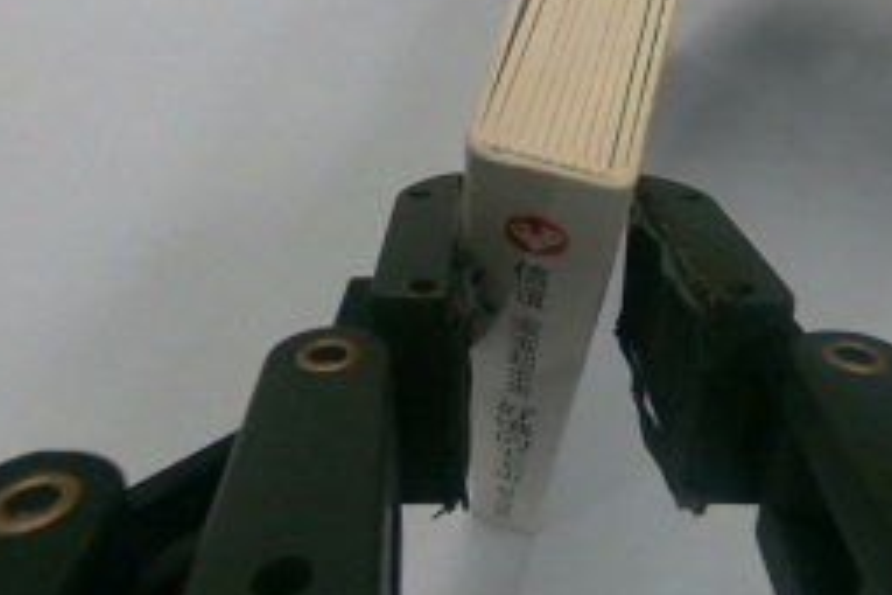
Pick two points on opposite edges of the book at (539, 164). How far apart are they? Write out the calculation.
Real size ≈ 1.8 cm
Opposite edges: (465, 147), (635, 187)
Size in the image = √((635 - 465)² + (187 - 147)²) = 175 px
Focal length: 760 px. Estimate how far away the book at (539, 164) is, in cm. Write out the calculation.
Depth = focal length × real size / size in the image = 760 × 1.8 / 175 = 7.8 cm
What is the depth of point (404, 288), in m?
0.081
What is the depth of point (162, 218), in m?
0.214
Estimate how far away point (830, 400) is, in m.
0.070
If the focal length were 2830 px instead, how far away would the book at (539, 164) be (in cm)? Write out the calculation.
Depth = focal length × real size / size in the image = 2830 × 1.8 / 175 = 29.1 cm
